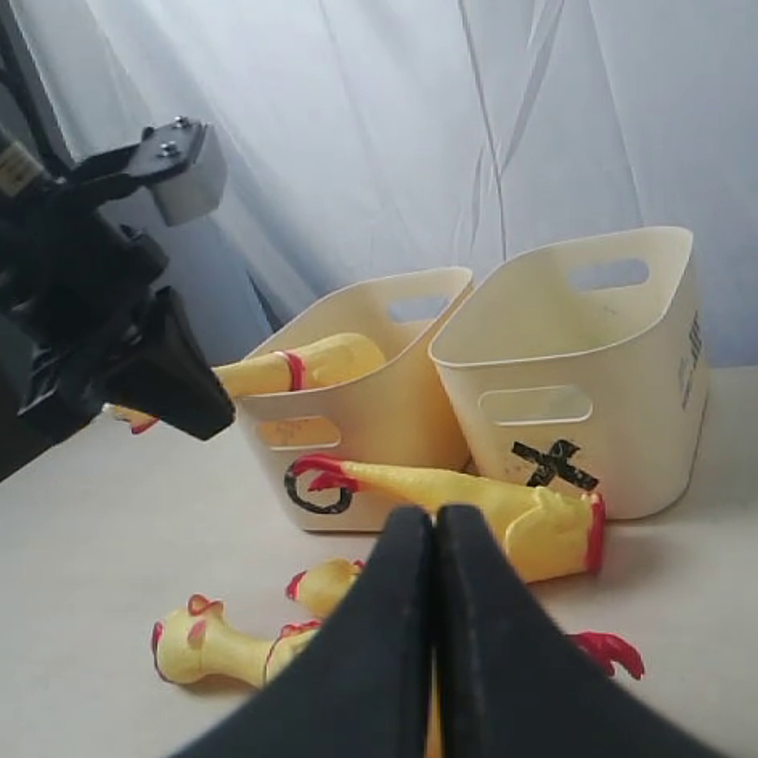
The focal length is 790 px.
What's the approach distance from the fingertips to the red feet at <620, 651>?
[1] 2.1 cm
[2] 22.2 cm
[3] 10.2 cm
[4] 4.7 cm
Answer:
[2] 22.2 cm
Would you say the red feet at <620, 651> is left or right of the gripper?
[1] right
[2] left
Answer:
[1] right
